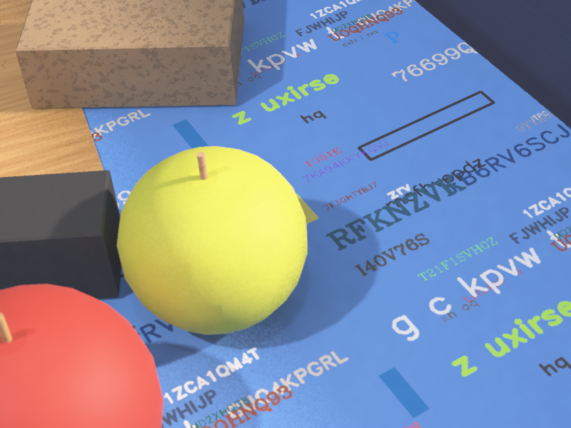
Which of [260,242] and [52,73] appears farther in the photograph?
[52,73]

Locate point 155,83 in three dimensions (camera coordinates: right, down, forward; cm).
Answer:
(-5.4, -5.5, 46.1)

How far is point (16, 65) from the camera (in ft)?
1.627

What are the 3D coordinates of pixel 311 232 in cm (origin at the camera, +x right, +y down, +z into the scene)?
(1.0, 0.7, 41.8)

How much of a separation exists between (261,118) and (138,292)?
12.6 centimetres

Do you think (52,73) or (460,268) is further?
(52,73)

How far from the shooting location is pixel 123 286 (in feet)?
1.325

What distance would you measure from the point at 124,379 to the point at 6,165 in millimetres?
173

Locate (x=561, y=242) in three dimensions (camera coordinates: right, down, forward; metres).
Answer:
(0.102, 0.011, 0.408)

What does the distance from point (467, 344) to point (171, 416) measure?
0.339 feet

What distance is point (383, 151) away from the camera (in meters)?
0.446

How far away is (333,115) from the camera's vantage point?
0.463m

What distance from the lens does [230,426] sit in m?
0.360

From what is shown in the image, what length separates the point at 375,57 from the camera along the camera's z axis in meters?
0.489

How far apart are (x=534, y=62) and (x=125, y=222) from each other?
58.9 cm

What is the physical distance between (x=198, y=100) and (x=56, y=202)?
102mm

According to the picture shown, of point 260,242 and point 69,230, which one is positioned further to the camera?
point 69,230

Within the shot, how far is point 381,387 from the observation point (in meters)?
0.367

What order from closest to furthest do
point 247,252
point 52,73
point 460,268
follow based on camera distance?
point 247,252, point 460,268, point 52,73

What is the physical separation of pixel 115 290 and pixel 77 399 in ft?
0.337

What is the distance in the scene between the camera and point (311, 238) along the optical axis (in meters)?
0.415

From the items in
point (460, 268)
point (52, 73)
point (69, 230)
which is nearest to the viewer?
point (69, 230)

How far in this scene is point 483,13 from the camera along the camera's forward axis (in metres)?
0.916
